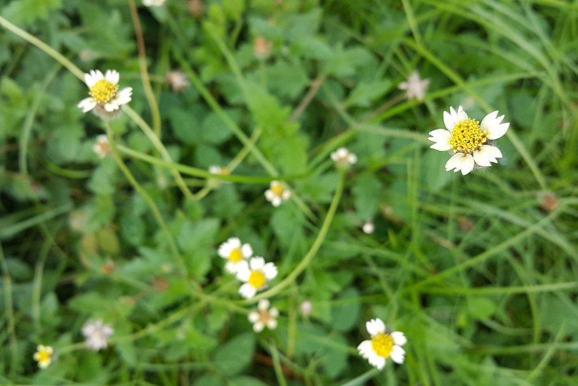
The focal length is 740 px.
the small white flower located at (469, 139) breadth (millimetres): 16
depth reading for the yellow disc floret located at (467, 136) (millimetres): 152
